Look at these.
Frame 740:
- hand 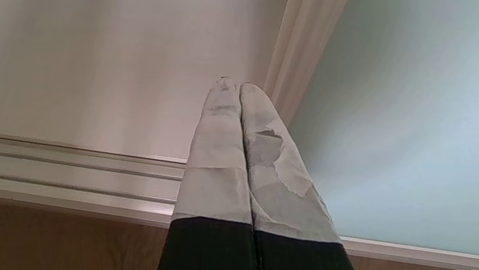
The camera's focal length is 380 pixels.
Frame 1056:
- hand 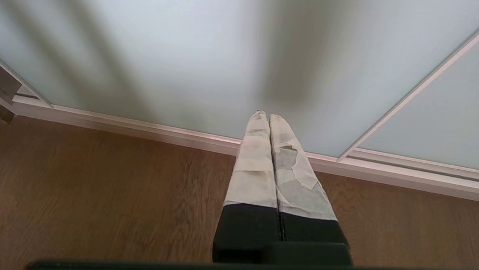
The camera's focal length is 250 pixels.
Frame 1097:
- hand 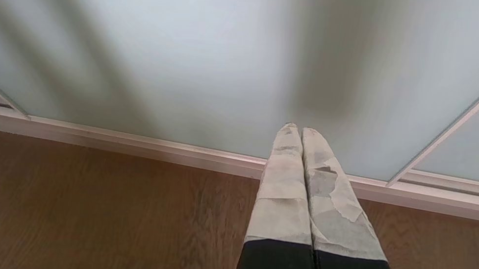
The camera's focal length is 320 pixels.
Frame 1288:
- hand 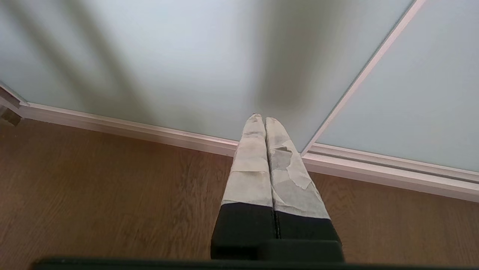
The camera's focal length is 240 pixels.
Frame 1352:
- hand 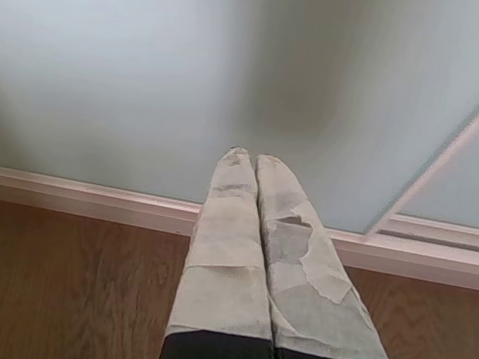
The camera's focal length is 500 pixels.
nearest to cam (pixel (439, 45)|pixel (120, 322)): pixel (439, 45)
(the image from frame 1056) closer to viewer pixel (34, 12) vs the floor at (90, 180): pixel (34, 12)
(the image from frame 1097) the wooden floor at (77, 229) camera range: 73 cm
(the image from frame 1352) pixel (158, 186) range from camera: 71 cm
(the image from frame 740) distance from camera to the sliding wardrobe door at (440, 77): 24 cm
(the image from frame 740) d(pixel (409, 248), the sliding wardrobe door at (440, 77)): 55 cm
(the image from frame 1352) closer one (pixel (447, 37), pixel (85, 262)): pixel (447, 37)
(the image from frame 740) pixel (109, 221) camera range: 76 cm
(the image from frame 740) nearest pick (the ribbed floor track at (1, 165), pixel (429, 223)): pixel (429, 223)
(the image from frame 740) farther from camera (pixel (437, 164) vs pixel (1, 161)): pixel (1, 161)
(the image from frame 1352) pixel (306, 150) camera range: 57 cm
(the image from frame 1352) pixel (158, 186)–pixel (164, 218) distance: 9 cm
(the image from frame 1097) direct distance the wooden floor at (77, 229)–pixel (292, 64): 61 cm
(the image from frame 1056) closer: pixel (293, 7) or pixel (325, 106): pixel (293, 7)
